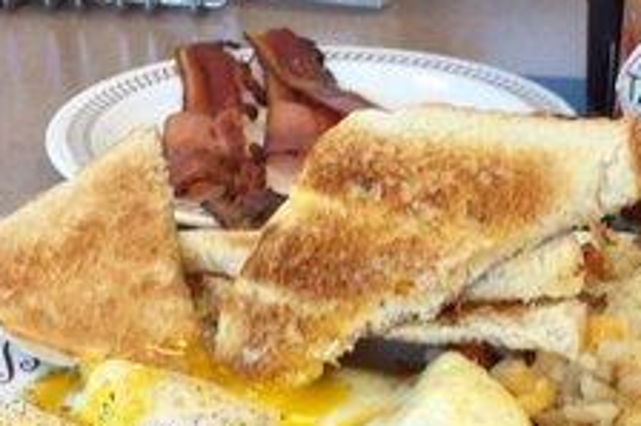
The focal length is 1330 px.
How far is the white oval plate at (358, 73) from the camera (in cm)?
52.2
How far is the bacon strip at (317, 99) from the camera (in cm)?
46.7
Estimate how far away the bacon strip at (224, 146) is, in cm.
45.2
